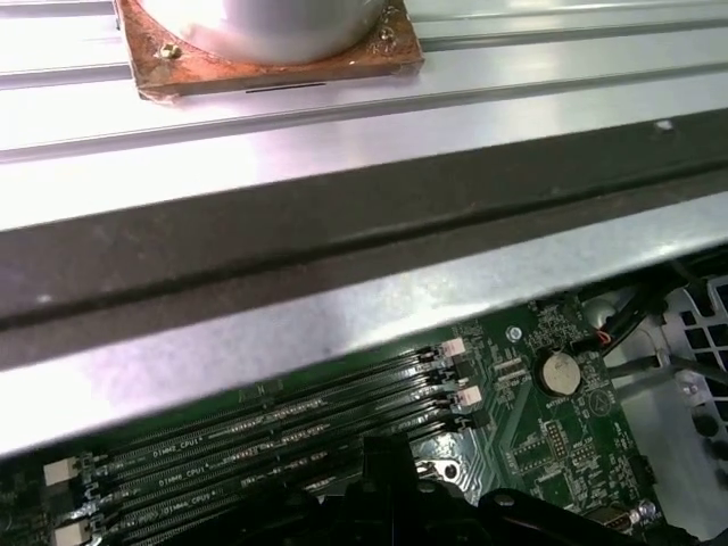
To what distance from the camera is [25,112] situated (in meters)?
0.21

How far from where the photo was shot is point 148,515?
0.526 ft

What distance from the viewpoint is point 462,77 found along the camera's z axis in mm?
272

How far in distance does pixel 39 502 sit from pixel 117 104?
17.6 centimetres

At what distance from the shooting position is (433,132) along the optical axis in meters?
0.26

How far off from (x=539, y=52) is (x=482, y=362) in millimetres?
210

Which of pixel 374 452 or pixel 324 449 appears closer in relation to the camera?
pixel 374 452

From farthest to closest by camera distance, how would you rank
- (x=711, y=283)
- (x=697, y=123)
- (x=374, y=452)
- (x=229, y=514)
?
(x=711, y=283) > (x=374, y=452) > (x=229, y=514) > (x=697, y=123)

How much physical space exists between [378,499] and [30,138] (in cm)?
22.0

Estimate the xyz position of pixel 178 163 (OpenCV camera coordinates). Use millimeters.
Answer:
(-89, -56, 219)

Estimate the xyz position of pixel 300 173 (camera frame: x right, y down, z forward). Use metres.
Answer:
(-0.031, -0.053, 0.231)

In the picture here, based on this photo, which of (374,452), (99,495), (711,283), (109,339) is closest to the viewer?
(109,339)

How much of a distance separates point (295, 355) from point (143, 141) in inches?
8.47

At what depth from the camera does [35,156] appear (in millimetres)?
205

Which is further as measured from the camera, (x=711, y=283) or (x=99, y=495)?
(x=711, y=283)

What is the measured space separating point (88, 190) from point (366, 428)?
16.5cm

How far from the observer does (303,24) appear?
22.2cm

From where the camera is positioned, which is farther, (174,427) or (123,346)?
(174,427)

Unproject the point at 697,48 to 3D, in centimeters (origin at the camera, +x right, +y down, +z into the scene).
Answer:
(24.4, -16.6, 32.4)

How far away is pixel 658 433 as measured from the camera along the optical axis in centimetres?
23.6

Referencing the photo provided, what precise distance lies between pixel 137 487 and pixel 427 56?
0.27m

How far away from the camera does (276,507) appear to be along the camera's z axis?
100 mm

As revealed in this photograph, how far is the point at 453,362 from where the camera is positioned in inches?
7.43
